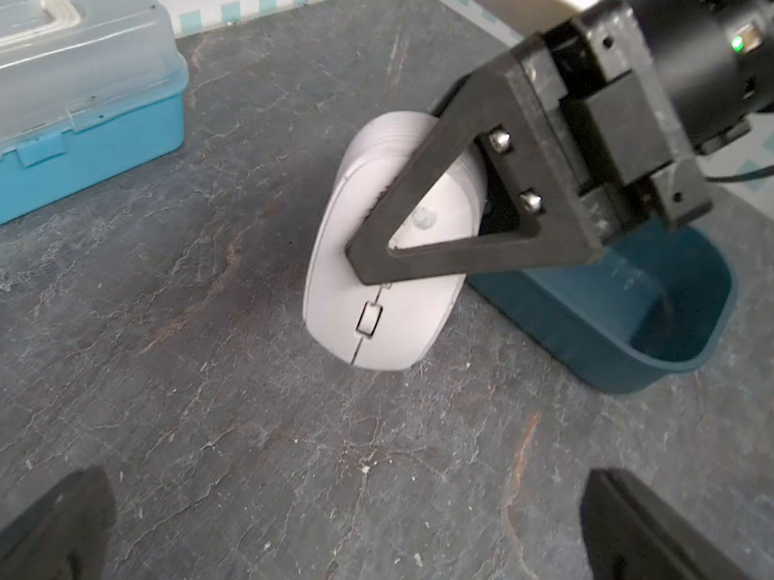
Q1. Counting pixel columns from the left edge, does the shallow dark-teal plastic storage box located at 642,359 come before the middle column?
A1. no

Q2. Which way should a virtual pan shift the view, right or left, so that the shallow dark-teal plastic storage box located at 642,359 drifts toward the centre?
A2. right

